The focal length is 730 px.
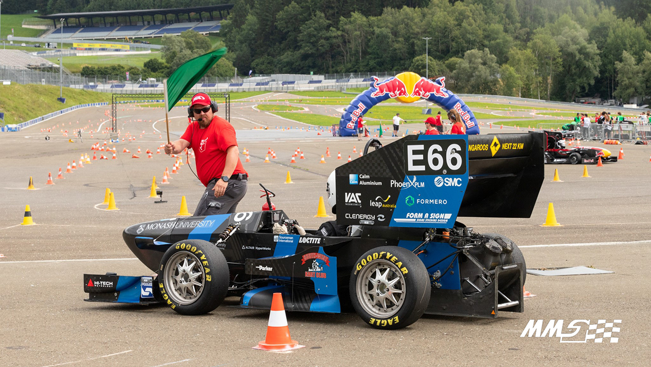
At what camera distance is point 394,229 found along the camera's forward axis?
6340mm

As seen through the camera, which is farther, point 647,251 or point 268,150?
point 268,150

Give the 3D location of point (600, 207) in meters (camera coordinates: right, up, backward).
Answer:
(5.92, -0.52, -15.70)

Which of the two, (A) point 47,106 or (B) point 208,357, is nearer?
(B) point 208,357

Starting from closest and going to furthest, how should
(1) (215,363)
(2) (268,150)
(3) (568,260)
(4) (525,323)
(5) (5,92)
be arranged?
1. (1) (215,363)
2. (4) (525,323)
3. (3) (568,260)
4. (2) (268,150)
5. (5) (5,92)

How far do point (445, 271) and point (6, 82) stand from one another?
236 ft

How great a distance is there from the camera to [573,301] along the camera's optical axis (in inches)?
282

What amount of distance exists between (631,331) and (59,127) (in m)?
59.0

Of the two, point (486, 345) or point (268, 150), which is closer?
point (486, 345)

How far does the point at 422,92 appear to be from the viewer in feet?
143

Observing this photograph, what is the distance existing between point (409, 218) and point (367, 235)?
0.52m

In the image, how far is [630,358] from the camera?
5105mm

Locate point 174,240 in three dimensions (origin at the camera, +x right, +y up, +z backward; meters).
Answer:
(-1.50, -0.57, -7.26)

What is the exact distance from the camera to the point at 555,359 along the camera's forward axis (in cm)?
512

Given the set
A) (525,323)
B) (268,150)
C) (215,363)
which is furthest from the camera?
(268,150)

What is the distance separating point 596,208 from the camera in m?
15.5

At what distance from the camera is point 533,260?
386 inches

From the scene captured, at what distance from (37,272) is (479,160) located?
19.4 ft

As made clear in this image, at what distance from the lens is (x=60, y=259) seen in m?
10.1

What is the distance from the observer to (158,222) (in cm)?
756

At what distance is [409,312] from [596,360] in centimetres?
143

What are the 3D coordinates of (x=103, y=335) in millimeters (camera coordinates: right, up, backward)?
(-1820, -1244, -5965)

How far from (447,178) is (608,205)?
450 inches
